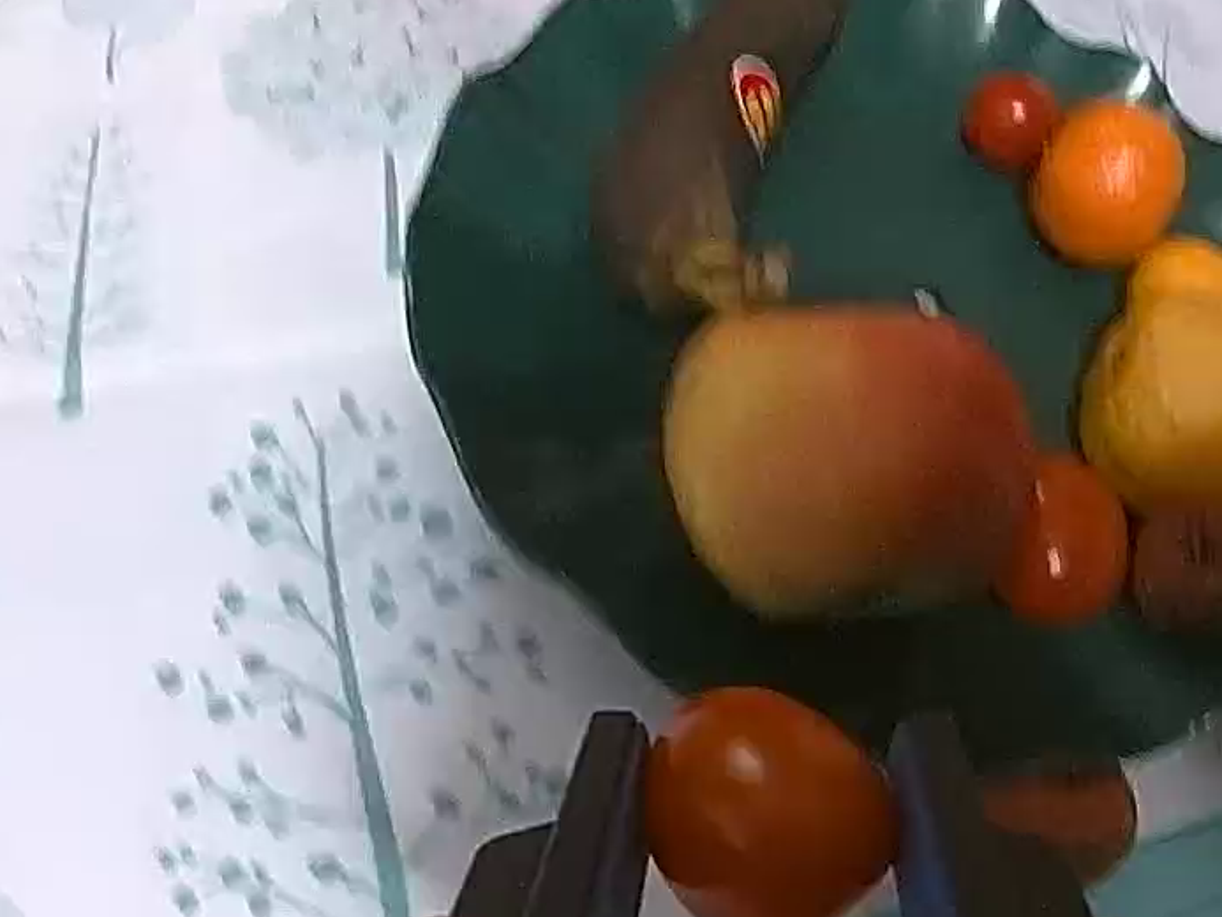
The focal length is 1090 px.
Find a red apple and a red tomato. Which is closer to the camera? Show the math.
Red apple: at (849, 459), depth ≈ 17.3 cm
Red tomato: at (769, 812), depth ≈ 10.4 cm
Depths: 10.4 < 17.3
Closer: red tomato
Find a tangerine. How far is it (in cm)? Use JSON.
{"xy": [1108, 182], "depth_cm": 25.4}
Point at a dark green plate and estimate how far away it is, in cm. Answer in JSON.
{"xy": [514, 341], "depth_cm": 22.3}
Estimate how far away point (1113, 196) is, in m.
0.25
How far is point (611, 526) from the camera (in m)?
0.20
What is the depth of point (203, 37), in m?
0.27
